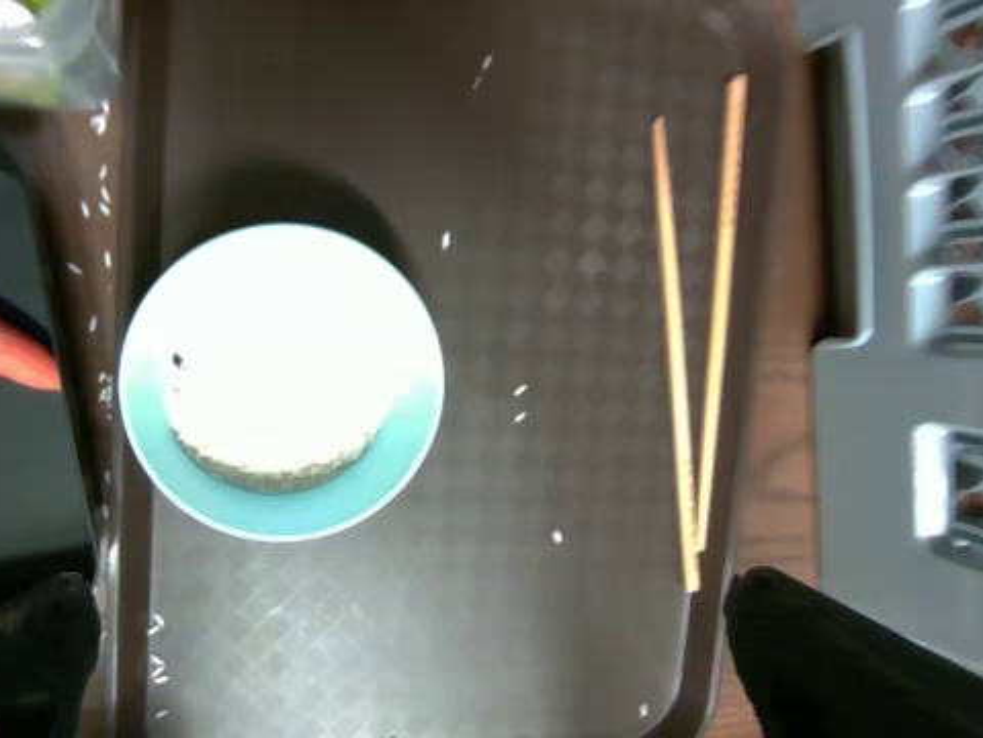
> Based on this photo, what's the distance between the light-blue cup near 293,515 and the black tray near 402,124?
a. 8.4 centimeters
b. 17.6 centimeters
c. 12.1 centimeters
b.
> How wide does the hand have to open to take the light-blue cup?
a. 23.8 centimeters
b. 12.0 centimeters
b.
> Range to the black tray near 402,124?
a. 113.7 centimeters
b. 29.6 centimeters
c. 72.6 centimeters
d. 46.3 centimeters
b.
